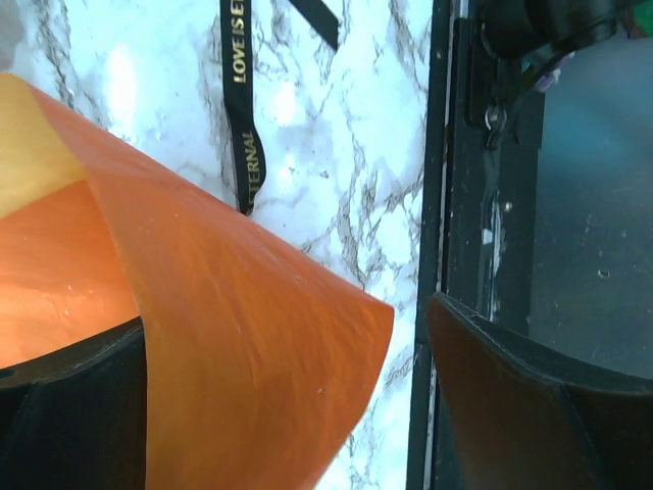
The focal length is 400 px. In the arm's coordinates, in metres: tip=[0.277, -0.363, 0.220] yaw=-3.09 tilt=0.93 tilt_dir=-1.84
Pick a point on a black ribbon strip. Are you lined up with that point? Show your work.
Black ribbon strip: at (241, 143)
Going straight down, the gripper lands at: (229, 271)
Gap right in the picture ≈ 0.005 m
Gap up in the picture ≈ 0.101 m
Picture right, in the arm's axes = (cos(yaw), sin(yaw)) = (cos(-3.09), sin(-3.09)) = (-0.999, -0.052)
Picture up, in the arm's axes = (-sin(yaw), cos(yaw)) = (0.052, -0.999)
Move = gap right × picture right + gap up × picture up = 0.005 × (-0.999, -0.052) + 0.101 × (0.052, -0.999) = (0.000, -0.101) m
New position = tip + move = (0.277, -0.363) + (0.000, -0.101) = (0.277, -0.464) m
Length of the move = √(0.000² + (-0.101)²) = 0.101 m
Lined up (within 0.02 m)? 0.101 ≥ 0.02, so no
